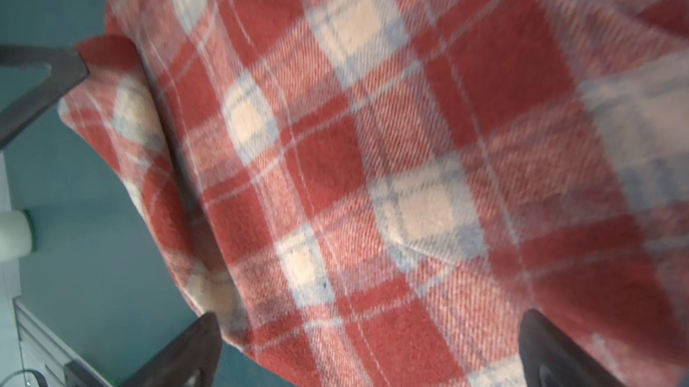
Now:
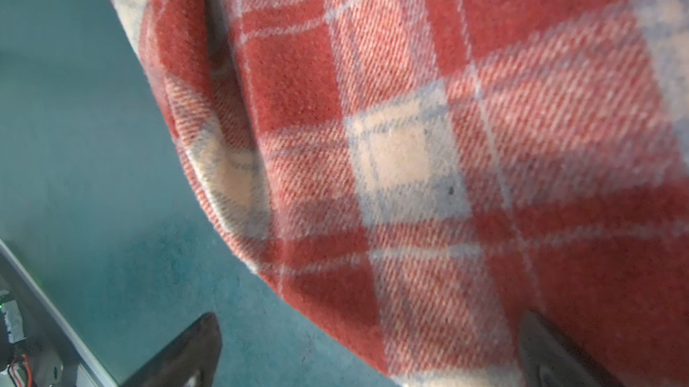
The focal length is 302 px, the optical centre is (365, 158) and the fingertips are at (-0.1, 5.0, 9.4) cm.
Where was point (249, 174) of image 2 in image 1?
[229, 286]
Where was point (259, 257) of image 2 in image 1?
[242, 341]
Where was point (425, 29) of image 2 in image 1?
[296, 193]
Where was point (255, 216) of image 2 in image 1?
[237, 314]
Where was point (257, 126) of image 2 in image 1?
[225, 260]
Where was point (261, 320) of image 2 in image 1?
[261, 379]
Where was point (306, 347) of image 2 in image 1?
out of view
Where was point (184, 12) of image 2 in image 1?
[166, 207]
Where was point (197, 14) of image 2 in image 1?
[174, 203]
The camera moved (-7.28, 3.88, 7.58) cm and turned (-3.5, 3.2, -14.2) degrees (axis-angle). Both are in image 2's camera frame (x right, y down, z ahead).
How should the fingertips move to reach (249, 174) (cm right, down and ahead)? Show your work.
Match in image 1: (229, 286)
Lens distortion: small
Corrected for the turn = (229, 286) rotated by (3.5, -3.2, 14.2) degrees = (186, 229)
Parallax in x = 186 - 249 = -63 px
Pixels from centre = 186 - 365 = -179 px
Depth = (focal length × move right - pixels from centre × move ahead) / parallax = (302 × (-7.28) - (-179) × 7.58) / (-63) = (-2198.56 - (-1356.82)) / (-63) = -841.74 / (-63) = 13.4 cm
Right of the camera = (x - centre x) × depth / focal length = (249 - 365) × 13.4 / 302 = -5.1 cm
Down from the camera = (y - centre y) × depth / focal length = (174 - 158) × 13.4 / 302 = 0.7 cm
Offset = (right, down, depth) - fingertips = (-5.1, 0.7, 13.4) - (-0.1, 5.0, 9.4) = (-5.0, -4.3, 4.0) cm
Would the fingertips close on that exact spot? no
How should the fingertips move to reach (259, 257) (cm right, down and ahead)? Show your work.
Match in image 1: (242, 341)
Lens distortion: small
Corrected for the turn = (242, 341) rotated by (3.5, -3.2, 14.2) degrees = (187, 284)
Parallax in x = 187 - 259 = -72 px
Pixels from centre = 187 - 365 = -178 px
Depth = (focal length × move right - pixels from centre × move ahead) / parallax = (302 × (-7.28) - (-178) × 7.58) / (-72) = (-2198.56 - (-1349.24)) / (-72) = -849.32 / (-72) = 11.8 cm
Right of the camera ≈ -4.2 cm
Down from the camera ≈ 3.6 cm
Offset = (right, down, depth) - fingertips = (-4.2, 3.6, 11.8) - (-0.1, 5.0, 9.4) = (-4.1, -1.4, 2.4) cm
Would the fingertips close on that exact spot? no
